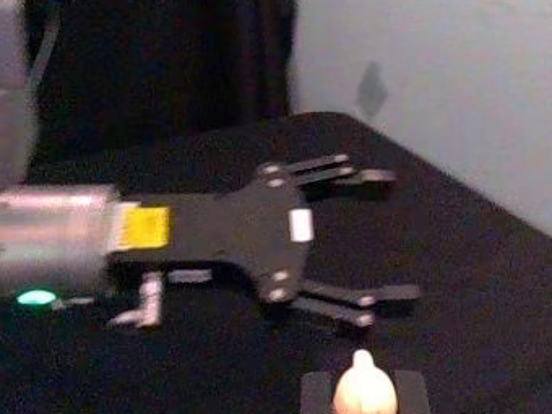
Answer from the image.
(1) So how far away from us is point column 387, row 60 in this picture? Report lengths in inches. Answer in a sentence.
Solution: That's 28.4 inches.
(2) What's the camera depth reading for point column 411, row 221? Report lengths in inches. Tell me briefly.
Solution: Somewhere near 22.8 inches.
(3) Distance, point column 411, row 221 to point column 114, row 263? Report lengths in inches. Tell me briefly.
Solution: Roughly 13.2 inches.
